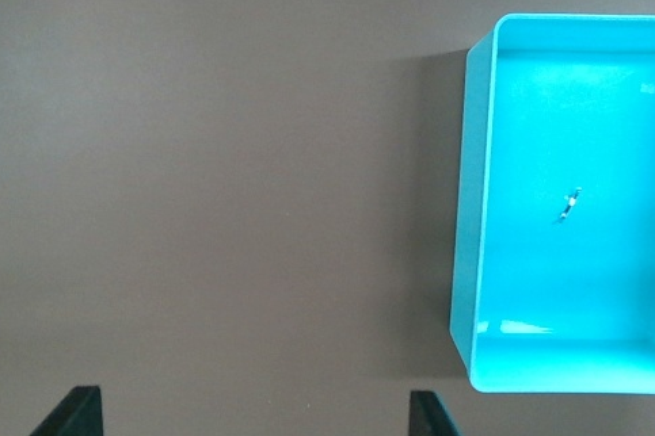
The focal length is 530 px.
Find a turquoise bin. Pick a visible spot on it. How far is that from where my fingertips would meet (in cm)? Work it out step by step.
Where the fingertips would meet: at (260, 401), depth ≈ 16.4 cm
Turquoise bin: at (587, 289), depth ≈ 54.7 cm
Ahead = object depth - fingertip depth = 54.7 - 16.4 = 38.3 cm
Right of the fingertips ≈ 31.8 cm
Down from the fingertips ≈ 2.3 cm
Straight-line distance = √(ahead² + right² + down²) = √(38.3² + 31.8² + 2.3²) = 49.8 cm
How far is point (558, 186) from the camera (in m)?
0.533
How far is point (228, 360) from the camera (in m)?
0.568
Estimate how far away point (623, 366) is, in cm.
49.6
